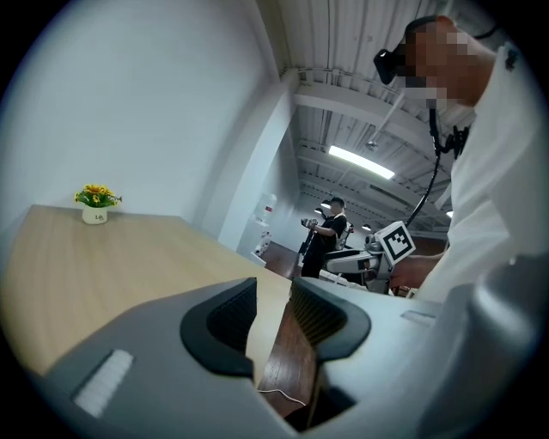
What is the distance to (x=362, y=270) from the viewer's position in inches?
9.07

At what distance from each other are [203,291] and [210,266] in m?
0.544

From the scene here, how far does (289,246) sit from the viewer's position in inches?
180.87

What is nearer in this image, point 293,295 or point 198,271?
point 293,295

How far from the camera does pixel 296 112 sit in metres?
2.011

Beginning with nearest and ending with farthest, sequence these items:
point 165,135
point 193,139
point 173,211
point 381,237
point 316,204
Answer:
point 381,237
point 165,135
point 193,139
point 173,211
point 316,204

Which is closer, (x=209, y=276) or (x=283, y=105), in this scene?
(x=209, y=276)

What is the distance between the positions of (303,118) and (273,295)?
2885 mm

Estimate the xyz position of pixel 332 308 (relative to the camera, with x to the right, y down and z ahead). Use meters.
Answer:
(0.035, 0.054, 0.065)

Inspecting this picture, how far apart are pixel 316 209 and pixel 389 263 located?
14.547ft

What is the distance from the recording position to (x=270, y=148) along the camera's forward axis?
1.440 meters

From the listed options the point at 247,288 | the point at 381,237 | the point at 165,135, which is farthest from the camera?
the point at 165,135

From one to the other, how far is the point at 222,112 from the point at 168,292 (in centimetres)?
127.2

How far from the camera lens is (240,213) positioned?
4.691ft

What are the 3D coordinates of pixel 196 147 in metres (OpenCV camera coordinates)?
(-0.601, -0.554, 0.832)

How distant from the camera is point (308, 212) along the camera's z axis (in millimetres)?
4488

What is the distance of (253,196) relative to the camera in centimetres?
152.0

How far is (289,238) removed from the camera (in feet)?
15.077

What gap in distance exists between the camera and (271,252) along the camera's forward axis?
3646 mm

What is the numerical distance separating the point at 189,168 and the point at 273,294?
1035mm

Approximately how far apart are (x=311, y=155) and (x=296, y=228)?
8.056 feet

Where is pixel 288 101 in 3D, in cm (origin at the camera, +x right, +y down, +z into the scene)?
(17.3, -149.9, 130.3)
